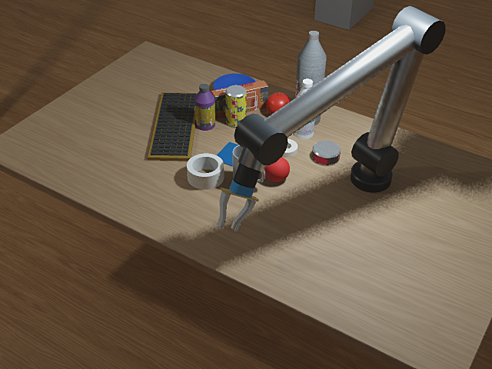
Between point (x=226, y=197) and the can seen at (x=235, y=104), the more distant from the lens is the can seen at (x=235, y=104).
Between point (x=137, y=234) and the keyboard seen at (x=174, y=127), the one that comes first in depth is point (x=137, y=234).
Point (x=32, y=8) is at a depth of 413 cm.
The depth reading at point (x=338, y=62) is 365 cm.
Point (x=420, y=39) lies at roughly 163 cm from the camera.
